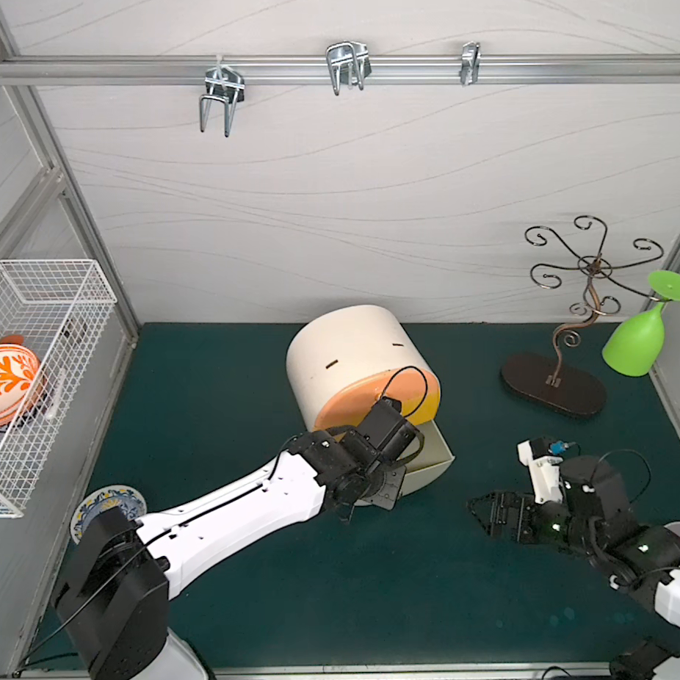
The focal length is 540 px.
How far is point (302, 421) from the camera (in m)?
0.92
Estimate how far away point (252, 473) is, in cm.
54.1
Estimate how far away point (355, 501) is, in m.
0.61
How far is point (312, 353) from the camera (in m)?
0.92
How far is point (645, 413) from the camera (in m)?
1.10
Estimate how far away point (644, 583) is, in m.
0.58
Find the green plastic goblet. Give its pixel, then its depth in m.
(634, 349), 0.888 m
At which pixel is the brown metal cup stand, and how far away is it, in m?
(556, 385), 1.114 m
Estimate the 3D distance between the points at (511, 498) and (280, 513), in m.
0.34
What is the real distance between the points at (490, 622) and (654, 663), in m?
0.24
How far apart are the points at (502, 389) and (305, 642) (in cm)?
61.9
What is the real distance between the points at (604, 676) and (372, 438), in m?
0.51
